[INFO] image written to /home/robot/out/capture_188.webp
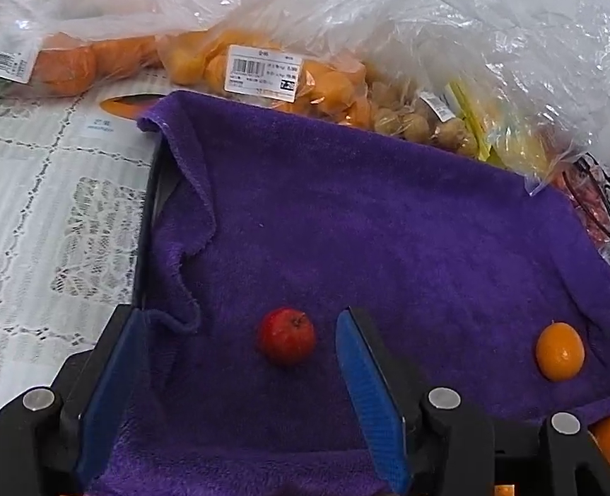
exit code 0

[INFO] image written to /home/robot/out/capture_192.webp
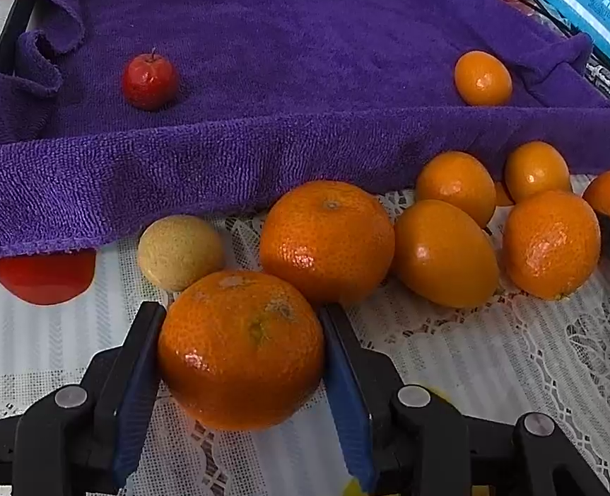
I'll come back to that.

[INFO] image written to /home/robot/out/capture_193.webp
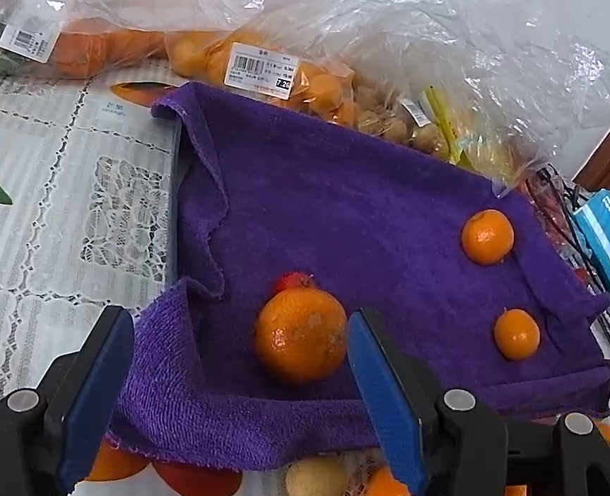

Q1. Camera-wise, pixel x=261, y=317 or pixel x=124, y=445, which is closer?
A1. That's pixel x=124, y=445.

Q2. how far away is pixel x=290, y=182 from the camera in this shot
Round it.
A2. That's 0.29 m.

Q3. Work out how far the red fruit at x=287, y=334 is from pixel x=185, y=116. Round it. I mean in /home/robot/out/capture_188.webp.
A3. Roughly 0.14 m in a straight line.

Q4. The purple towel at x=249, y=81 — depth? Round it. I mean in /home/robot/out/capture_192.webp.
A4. Looks like 0.19 m.

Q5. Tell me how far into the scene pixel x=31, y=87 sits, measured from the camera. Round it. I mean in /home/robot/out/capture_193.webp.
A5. It's roughly 0.23 m from the lens.

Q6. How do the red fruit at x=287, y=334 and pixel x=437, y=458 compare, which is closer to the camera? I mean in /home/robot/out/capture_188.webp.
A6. pixel x=437, y=458

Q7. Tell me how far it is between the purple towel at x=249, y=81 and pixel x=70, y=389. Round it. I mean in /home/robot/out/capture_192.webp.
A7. Around 0.16 m, point to point.

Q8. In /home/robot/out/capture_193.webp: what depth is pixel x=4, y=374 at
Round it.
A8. Pixel x=4, y=374 sits about 0.13 m away.

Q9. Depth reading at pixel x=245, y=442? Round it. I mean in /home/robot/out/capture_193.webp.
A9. It's roughly 0.14 m from the lens.

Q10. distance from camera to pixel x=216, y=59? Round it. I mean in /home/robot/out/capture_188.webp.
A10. 0.30 m.

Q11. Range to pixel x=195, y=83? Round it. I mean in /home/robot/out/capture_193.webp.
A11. The camera is 0.25 m from pixel x=195, y=83.

